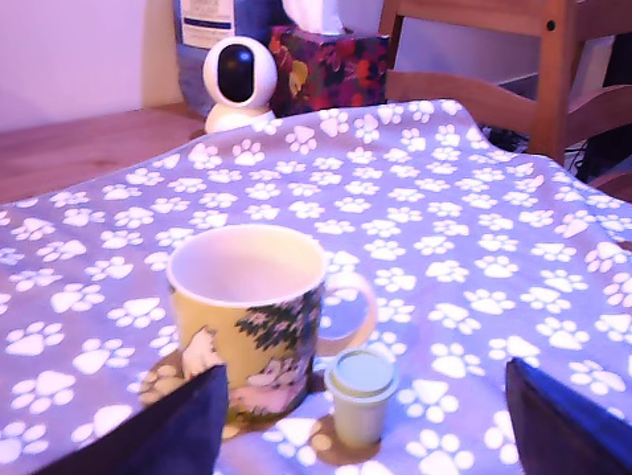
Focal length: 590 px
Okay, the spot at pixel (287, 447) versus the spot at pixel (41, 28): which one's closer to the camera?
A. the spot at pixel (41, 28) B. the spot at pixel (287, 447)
B. the spot at pixel (287, 447)
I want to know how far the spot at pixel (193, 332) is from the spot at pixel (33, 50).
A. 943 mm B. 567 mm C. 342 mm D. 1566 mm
B. 567 mm
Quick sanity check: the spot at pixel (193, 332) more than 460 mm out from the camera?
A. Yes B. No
B. No
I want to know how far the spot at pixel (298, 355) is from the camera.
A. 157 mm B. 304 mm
B. 304 mm
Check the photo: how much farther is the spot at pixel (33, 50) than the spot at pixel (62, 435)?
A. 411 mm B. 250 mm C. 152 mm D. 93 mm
A. 411 mm
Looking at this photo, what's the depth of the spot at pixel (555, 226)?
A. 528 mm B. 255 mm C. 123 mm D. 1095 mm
A. 528 mm
